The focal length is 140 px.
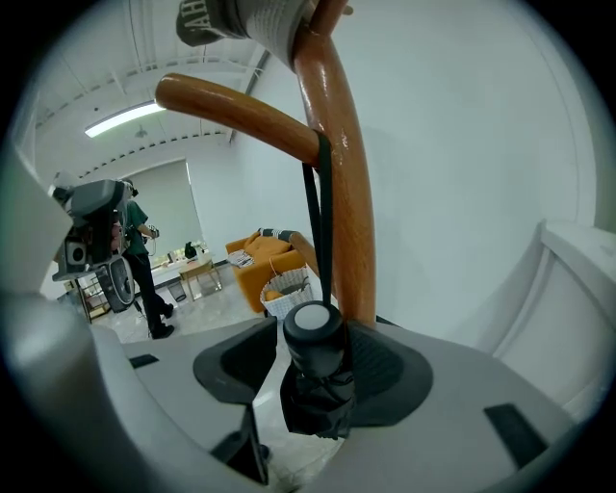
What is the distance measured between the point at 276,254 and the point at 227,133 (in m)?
3.117

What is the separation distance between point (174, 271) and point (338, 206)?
13.308ft

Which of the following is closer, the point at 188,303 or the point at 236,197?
the point at 188,303

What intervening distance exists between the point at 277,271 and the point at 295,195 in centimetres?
72.1

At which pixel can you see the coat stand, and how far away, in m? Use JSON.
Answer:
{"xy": [348, 194], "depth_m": 0.078}

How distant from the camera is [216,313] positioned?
1520mm

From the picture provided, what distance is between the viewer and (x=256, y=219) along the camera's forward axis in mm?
2592

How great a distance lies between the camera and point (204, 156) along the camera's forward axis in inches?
98.22

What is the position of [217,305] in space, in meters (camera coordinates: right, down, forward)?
(-1.236, 0.793, 1.670)

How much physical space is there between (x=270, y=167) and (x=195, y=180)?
7.410 ft

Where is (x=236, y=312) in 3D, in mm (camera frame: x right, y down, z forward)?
(-857, 773, 1508)

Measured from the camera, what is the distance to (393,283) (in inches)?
30.05

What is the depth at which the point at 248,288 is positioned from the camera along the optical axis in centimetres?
108.2

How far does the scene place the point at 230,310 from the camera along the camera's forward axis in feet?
5.105

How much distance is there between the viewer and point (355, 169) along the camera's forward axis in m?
0.075

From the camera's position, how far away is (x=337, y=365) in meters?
0.096

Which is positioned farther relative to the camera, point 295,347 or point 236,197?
point 236,197

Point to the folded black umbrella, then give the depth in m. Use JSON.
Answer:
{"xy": [313, 375], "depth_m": 0.095}

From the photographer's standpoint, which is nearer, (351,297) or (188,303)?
(351,297)
